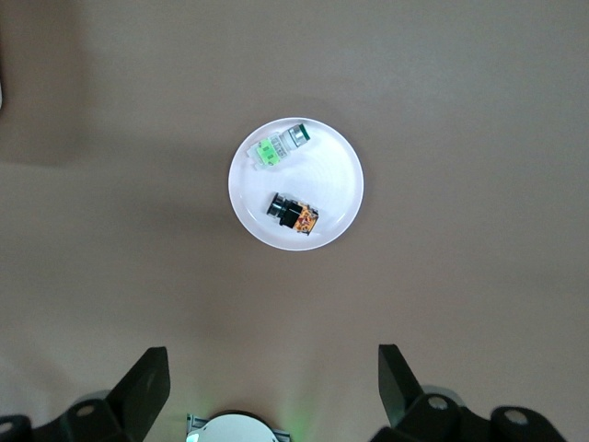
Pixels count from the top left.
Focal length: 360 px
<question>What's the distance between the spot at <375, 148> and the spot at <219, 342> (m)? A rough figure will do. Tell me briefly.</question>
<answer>Best guess: 0.39 m.</answer>
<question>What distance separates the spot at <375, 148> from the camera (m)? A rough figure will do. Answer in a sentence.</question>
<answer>The spot at <375, 148> sits about 0.48 m away.</answer>
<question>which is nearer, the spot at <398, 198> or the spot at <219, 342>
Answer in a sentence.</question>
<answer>The spot at <398, 198> is closer to the camera.</answer>
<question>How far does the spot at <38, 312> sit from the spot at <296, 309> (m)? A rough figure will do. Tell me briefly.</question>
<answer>About 0.44 m.</answer>
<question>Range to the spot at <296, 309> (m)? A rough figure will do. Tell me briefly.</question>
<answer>0.56 m from the camera.</answer>
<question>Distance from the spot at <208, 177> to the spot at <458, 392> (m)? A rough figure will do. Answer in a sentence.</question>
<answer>My estimate is 0.54 m.</answer>
